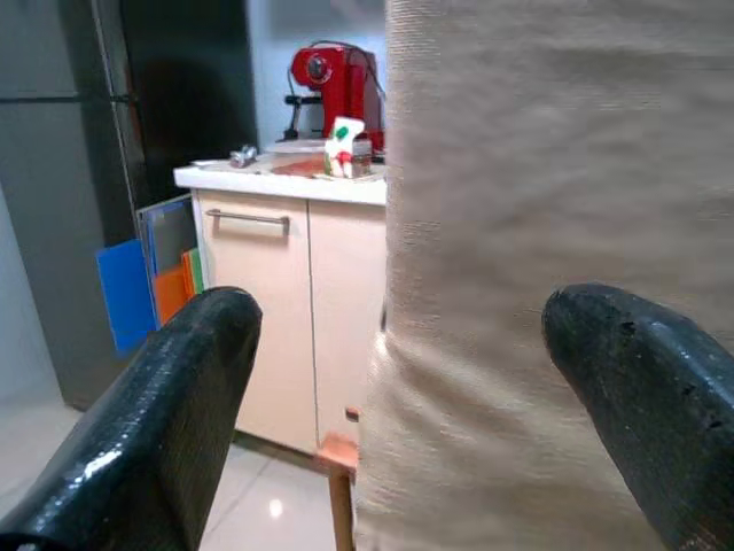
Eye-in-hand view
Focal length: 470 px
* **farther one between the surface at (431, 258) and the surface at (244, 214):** the surface at (244, 214)
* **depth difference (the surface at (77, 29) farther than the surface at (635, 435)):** 0.829 m
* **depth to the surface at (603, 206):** 0.217 m
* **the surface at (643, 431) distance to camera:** 0.073 m
